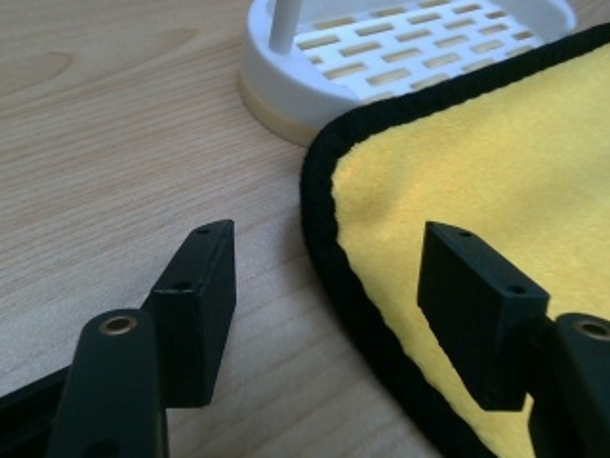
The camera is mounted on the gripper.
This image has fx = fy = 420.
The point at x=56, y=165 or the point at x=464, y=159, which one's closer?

the point at x=56, y=165

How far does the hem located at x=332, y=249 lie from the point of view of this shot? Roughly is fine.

Close to 5 in.

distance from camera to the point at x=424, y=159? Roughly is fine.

Estimated at 6 in.

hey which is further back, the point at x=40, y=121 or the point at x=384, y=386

It would be the point at x=40, y=121.

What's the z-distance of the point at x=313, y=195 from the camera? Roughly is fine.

The depth is 5 in.

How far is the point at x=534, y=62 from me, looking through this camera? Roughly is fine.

Close to 8 in.

